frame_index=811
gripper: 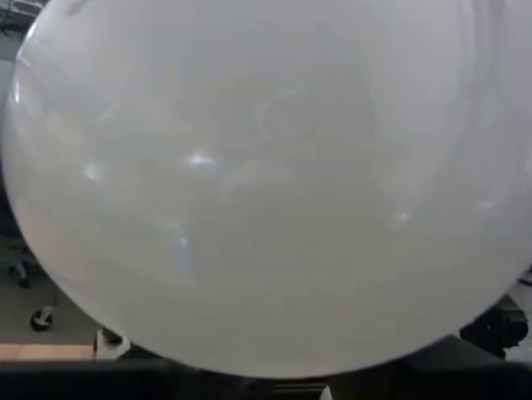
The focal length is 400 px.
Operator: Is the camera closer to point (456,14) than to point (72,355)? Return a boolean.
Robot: true
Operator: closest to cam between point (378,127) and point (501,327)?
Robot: point (378,127)
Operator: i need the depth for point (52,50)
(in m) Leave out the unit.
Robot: 0.061
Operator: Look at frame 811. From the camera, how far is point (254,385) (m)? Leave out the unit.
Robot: 0.557
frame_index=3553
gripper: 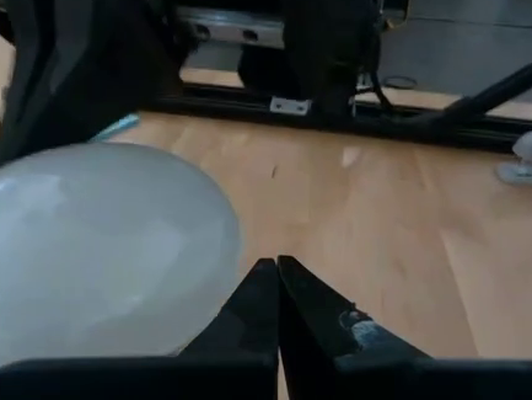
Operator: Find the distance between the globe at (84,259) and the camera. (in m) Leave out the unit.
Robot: 0.098
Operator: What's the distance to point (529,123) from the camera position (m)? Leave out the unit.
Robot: 0.541
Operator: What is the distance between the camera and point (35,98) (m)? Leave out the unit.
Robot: 0.141
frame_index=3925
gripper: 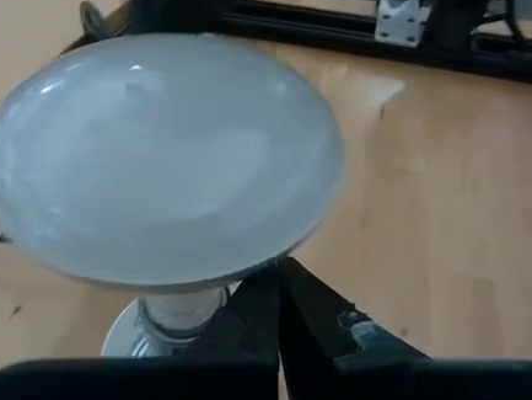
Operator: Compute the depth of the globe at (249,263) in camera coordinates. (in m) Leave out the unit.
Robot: 0.089
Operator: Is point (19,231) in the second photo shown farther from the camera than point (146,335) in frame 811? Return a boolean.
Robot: true
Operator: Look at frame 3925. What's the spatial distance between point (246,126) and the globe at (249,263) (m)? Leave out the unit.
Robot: 0.040
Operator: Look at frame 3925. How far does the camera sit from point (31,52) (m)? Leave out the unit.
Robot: 0.426
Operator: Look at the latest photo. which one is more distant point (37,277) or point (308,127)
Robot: point (37,277)
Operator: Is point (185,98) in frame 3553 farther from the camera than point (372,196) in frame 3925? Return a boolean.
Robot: true
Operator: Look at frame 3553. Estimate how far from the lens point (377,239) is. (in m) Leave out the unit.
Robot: 0.372
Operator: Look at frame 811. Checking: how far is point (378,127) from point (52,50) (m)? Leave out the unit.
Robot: 0.052
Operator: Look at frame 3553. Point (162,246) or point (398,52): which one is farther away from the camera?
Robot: point (398,52)
